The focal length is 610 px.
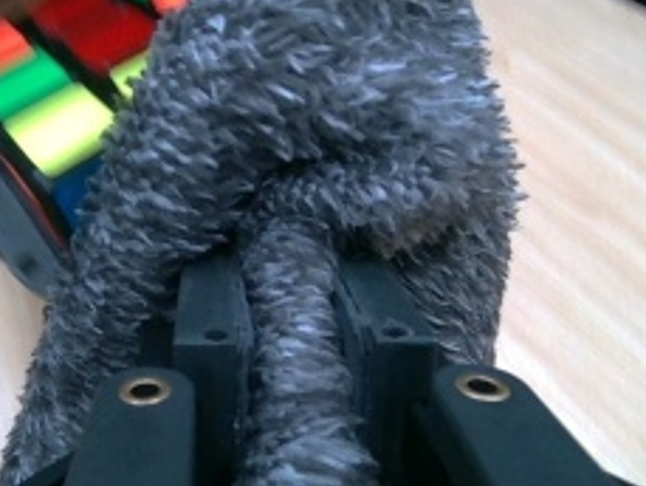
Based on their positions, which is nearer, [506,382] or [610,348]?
[506,382]

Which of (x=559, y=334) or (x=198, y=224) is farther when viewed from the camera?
(x=559, y=334)

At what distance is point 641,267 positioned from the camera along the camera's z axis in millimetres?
309

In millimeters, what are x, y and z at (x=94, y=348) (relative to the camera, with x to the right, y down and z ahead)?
(-35, 16, 91)

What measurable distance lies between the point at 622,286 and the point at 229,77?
0.854 ft

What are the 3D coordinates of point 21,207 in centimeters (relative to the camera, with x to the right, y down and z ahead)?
(-5.2, -0.6, 9.9)

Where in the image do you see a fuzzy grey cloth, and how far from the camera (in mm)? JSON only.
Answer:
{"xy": [323, 120], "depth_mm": 88}

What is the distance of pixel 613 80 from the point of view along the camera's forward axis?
0.442m

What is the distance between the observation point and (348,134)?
0.090 m

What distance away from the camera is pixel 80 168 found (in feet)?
0.291

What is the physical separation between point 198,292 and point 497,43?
42.6cm

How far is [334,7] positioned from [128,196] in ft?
0.130

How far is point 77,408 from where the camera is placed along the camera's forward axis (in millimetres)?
91

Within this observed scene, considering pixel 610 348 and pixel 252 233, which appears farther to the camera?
pixel 610 348

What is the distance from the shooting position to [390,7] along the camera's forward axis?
9.2 cm

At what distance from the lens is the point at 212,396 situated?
74mm

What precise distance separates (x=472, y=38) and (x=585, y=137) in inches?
12.41

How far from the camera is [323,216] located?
0.306 feet
